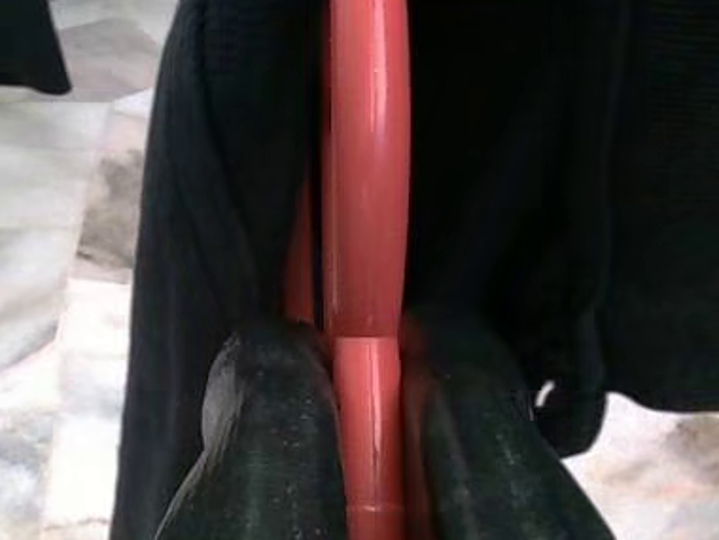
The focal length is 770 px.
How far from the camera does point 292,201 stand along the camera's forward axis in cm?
10.0

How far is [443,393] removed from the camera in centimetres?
7.5

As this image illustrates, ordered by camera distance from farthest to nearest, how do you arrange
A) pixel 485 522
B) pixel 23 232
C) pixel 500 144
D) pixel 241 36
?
1. pixel 23 232
2. pixel 500 144
3. pixel 241 36
4. pixel 485 522

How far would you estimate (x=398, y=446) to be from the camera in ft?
0.26

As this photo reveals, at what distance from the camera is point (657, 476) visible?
93.3 cm

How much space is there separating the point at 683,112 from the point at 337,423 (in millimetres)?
71

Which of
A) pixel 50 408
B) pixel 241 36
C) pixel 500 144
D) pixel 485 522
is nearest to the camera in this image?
pixel 485 522

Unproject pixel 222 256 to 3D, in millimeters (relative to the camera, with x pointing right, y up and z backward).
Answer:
(-19, 2, -104)

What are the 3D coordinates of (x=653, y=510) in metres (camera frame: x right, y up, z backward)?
(0.342, -0.282, -0.905)

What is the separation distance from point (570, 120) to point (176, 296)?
62 millimetres

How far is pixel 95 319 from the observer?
0.97m

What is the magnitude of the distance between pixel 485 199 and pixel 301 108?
1.30 inches

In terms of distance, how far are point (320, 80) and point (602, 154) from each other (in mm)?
44

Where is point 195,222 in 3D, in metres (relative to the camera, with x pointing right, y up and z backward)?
(-0.022, 0.006, -0.102)

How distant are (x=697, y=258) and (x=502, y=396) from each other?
0.209ft

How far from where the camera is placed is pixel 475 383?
0.07m

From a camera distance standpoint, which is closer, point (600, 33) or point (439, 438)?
point (439, 438)

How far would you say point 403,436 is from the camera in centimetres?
7.9

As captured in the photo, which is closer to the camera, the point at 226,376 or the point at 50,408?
the point at 226,376

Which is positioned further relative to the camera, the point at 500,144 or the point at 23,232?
the point at 23,232

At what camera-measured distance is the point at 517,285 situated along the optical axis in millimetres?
122

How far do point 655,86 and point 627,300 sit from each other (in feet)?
0.11

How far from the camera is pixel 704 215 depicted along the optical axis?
0.12 m
